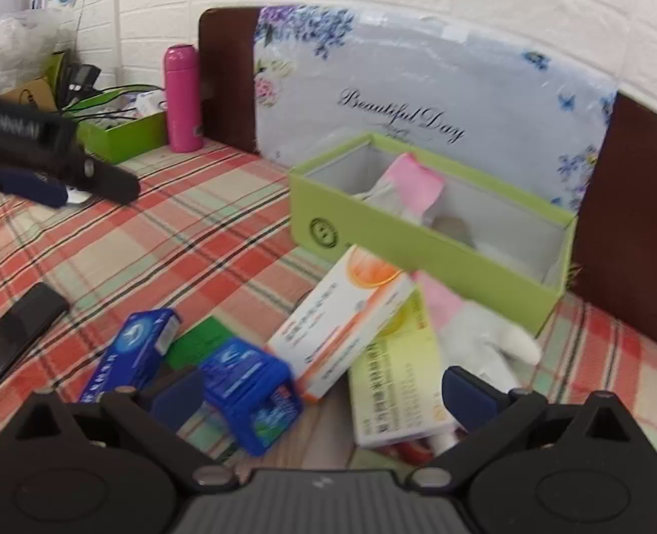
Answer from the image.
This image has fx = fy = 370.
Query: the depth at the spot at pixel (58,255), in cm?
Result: 37.2 cm
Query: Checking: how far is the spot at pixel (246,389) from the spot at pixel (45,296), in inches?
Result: 11.0 in
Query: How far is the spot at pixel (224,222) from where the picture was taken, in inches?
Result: 17.2 in
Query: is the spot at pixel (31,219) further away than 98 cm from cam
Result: nope
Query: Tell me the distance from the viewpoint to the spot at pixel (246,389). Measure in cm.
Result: 20.9 cm
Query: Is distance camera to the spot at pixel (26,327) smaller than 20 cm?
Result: nope
